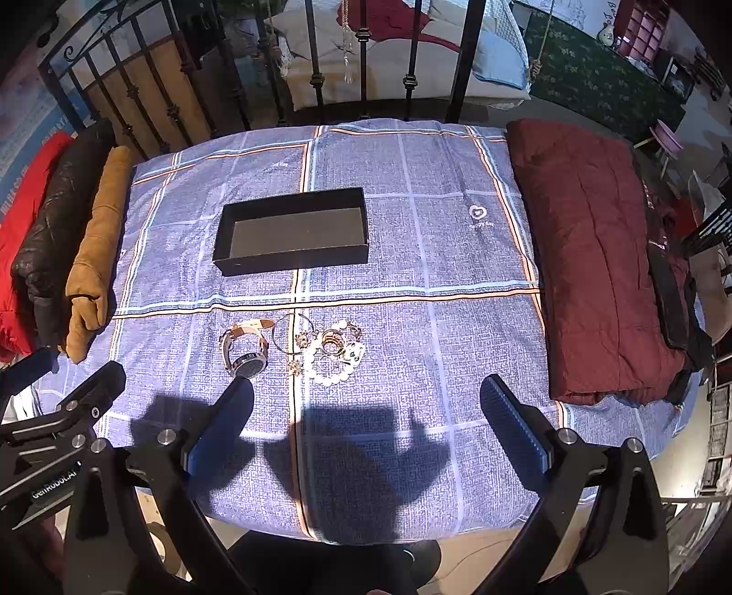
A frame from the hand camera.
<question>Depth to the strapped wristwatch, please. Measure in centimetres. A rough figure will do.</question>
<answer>31 cm or so.</answer>
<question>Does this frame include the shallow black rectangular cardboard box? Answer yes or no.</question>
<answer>yes</answer>
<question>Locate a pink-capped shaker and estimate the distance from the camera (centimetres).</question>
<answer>There isn't a pink-capped shaker in this view.</answer>
